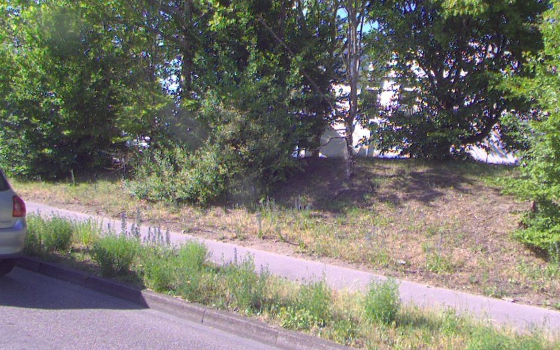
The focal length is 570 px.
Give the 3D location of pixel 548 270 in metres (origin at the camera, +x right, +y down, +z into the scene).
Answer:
(4.51, 1.56, 9.29)

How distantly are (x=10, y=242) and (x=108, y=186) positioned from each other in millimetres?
9775

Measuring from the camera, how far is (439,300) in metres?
7.85

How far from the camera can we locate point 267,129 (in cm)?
1374

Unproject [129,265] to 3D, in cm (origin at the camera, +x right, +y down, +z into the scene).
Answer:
(-196, 113, 750)

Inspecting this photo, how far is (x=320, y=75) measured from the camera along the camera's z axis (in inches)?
773

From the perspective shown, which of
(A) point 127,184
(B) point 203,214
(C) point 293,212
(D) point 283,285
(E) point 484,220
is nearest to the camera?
(D) point 283,285

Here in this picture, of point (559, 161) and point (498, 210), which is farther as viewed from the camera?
point (498, 210)

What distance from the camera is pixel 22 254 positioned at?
7037 millimetres

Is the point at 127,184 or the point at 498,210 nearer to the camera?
the point at 498,210

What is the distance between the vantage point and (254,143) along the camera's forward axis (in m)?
13.8

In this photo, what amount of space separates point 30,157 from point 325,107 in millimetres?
8766

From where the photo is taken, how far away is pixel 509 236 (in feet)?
34.4

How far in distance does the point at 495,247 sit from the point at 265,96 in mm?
7900

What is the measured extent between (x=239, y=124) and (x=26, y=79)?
7.02m

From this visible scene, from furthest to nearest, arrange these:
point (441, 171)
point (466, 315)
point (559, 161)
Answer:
point (441, 171) → point (559, 161) → point (466, 315)

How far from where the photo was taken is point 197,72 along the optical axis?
1728cm

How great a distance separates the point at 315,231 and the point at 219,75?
23.4 ft

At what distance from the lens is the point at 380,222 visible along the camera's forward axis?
39.1ft

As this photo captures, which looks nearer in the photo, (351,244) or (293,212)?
(351,244)

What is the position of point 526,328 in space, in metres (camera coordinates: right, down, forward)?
(2.86, 1.71, 6.37)

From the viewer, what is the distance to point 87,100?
54.8 feet

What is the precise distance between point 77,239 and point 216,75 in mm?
8845
